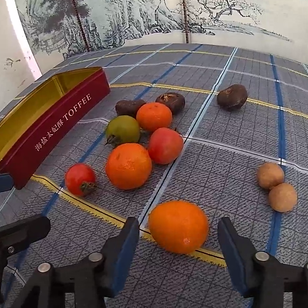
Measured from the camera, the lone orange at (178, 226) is 10.7cm away.
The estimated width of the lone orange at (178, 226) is 4.1cm.
